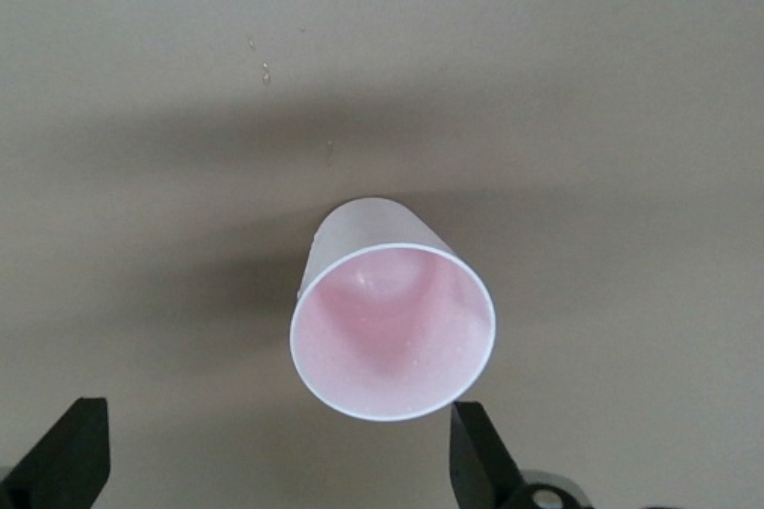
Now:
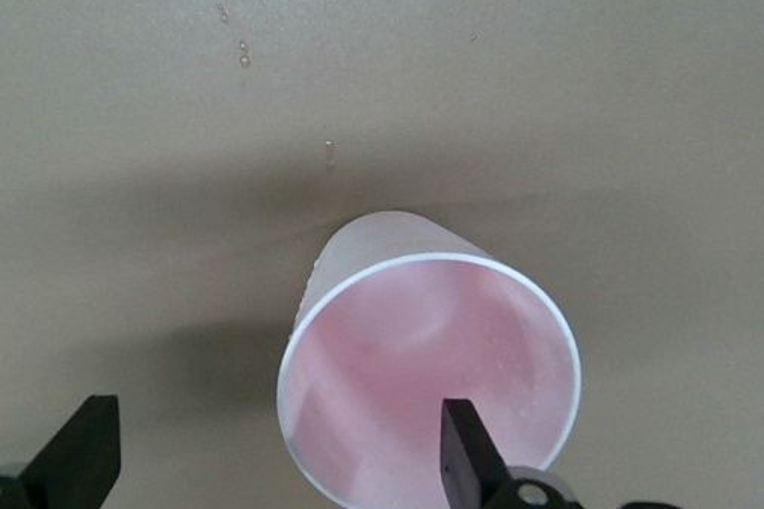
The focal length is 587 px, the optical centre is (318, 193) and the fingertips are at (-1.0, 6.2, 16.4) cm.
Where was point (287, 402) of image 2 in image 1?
[296, 340]
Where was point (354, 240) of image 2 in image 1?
[348, 223]
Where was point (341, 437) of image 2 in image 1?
[331, 362]
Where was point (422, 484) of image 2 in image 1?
[385, 394]
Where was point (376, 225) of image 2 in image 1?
[367, 212]
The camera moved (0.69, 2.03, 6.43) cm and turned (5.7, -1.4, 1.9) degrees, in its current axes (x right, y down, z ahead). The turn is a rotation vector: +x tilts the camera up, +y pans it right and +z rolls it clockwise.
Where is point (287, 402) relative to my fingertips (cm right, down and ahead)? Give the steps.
Match in image 1: (296, 340)
Lens distortion: small
With the camera's turn undone = (296, 340) rotated by (-5.7, 1.4, -1.9) degrees = (316, 404)
Shift in x = 316 − 287 = 29 px
Pixels from centre = 316 − 318 = -2 px
Depth = (focal length × move right − pixels from centre × move ahead) ÷ shift = (587 × 0.69 − (-2) × 6.43) ÷ 29 = (405.03 − (-12.86)) ÷ 29 = 417.89 ÷ 29 = 14.4 cm
Right of the camera = (x − centre x) × depth ÷ focal length = (287 − 318) × 14.4 ÷ 587 = -0.8 cm
Down from the camera = (y − centre y) × depth ÷ focal length = (402 − 193) × 14.4 ÷ 587 = 5.1 cm
Offset = (right, down, depth) − fingertips = (-0.8, 5.1, 14.4) − (-1.0, 6.2, 16.4) = (0.2, -1.1, -2.0) cm
Between the fingers? maybe
